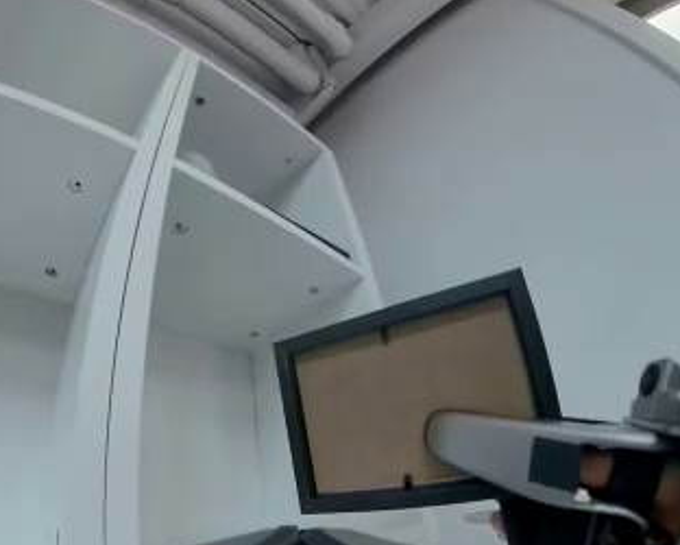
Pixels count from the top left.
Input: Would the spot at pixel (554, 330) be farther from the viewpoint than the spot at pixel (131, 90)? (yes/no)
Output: Yes.
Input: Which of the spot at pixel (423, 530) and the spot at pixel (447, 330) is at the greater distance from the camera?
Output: spot at pixel (423, 530)
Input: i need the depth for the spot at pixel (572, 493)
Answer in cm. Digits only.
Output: 9.3
